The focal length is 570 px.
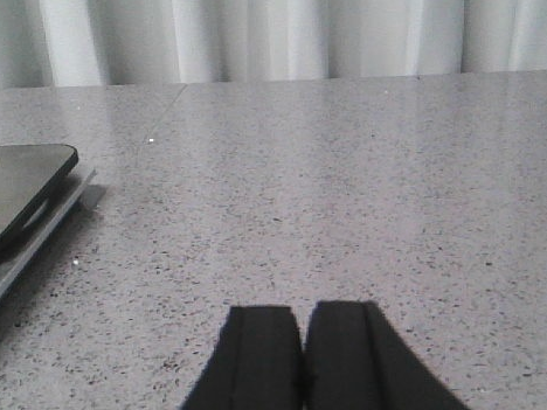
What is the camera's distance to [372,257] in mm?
316

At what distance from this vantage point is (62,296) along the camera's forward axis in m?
0.30

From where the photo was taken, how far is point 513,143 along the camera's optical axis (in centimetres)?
46.0

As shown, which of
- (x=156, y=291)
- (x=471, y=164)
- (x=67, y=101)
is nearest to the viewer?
(x=156, y=291)

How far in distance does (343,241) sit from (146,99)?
1.227 ft

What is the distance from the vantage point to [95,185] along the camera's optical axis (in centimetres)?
42.7

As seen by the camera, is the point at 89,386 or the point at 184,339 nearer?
the point at 89,386

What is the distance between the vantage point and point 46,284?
310 mm

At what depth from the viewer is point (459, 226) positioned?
0.34 meters

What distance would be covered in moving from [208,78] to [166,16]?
85 mm

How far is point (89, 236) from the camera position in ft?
1.16

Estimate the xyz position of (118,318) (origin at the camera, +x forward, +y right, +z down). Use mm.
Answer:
(279, -74, 54)

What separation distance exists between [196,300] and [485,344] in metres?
0.14

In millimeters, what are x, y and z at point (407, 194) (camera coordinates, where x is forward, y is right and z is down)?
(386, 90, -7)

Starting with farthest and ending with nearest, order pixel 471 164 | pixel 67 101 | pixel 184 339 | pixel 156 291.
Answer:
pixel 67 101
pixel 471 164
pixel 156 291
pixel 184 339

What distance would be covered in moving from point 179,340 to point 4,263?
98 millimetres

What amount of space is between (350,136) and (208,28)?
26.6 cm

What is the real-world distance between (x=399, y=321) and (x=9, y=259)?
19.1cm

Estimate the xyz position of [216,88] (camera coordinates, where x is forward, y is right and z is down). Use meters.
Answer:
(0.661, -0.065, -0.134)

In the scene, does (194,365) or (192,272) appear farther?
(192,272)

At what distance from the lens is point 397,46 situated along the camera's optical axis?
683 millimetres

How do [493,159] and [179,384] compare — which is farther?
[493,159]

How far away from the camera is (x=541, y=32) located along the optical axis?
0.66 meters
